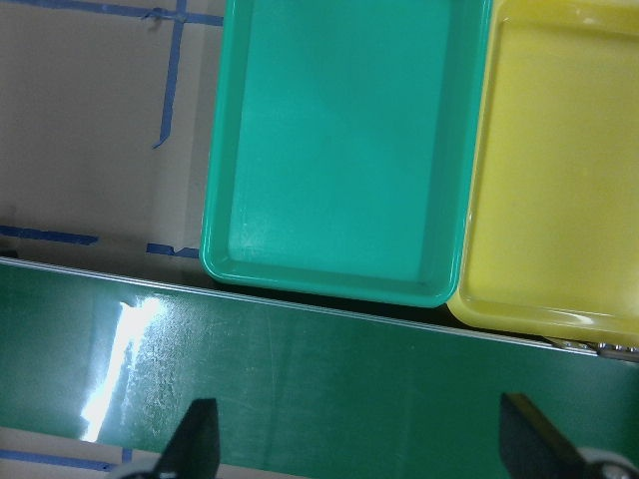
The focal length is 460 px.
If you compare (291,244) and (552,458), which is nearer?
(552,458)

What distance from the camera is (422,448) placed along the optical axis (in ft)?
1.345

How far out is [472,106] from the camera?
0.437 m

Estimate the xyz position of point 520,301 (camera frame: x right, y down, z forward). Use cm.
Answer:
(20.3, 6.4, 47.4)

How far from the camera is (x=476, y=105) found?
43.6cm

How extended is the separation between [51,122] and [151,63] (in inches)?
4.70

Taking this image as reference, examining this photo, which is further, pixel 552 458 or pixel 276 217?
pixel 276 217

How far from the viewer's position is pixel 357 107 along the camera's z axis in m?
0.466

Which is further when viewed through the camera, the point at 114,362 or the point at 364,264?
the point at 364,264

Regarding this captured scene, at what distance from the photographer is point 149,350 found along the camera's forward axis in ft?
1.354

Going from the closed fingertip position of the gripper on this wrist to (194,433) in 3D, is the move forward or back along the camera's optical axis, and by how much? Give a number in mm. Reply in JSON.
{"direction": "back", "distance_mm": 37}

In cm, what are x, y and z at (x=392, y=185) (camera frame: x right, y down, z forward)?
(7.2, -5.5, 46.8)

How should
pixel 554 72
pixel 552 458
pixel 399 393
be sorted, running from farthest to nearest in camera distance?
pixel 554 72, pixel 399 393, pixel 552 458

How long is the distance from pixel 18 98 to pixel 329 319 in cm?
38.9

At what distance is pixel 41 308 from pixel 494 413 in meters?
0.412

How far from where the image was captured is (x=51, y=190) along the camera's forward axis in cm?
47.7

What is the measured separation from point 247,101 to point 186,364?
0.856ft

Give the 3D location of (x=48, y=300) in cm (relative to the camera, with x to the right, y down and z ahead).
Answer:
(-24.3, 5.4, 41.1)

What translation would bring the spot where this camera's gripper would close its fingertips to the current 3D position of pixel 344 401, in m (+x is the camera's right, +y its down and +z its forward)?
(0.009, 0.086, 0.250)

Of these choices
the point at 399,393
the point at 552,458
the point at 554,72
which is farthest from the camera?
the point at 554,72

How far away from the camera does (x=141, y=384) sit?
0.414m

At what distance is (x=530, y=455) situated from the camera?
123 millimetres

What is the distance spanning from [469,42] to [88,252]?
1.429 feet

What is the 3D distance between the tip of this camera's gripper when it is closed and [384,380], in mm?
262

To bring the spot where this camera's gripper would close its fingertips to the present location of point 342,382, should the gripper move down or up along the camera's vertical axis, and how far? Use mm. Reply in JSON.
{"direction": "down", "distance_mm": 69}

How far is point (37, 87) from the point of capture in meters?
0.472

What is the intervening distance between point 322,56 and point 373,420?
351mm
